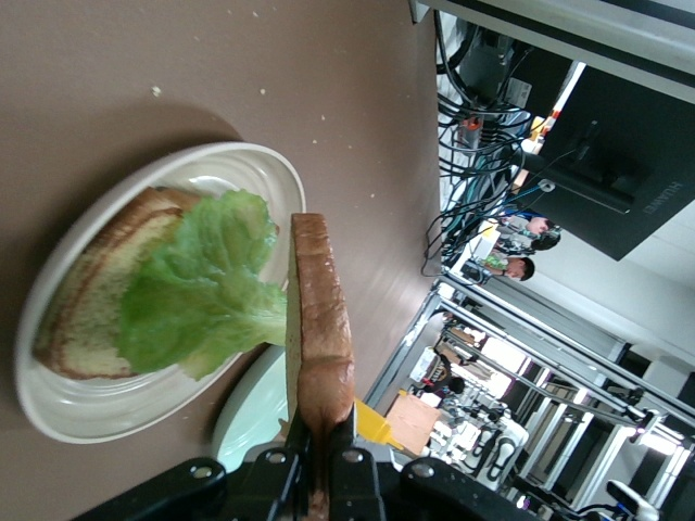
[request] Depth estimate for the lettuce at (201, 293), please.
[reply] ~0.232 m.
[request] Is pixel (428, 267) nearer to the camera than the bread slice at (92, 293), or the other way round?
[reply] The bread slice at (92, 293).
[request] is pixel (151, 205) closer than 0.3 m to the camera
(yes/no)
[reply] Yes.
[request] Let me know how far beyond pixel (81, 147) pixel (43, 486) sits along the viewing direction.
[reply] ~0.089 m.
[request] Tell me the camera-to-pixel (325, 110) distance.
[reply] ~0.318 m.
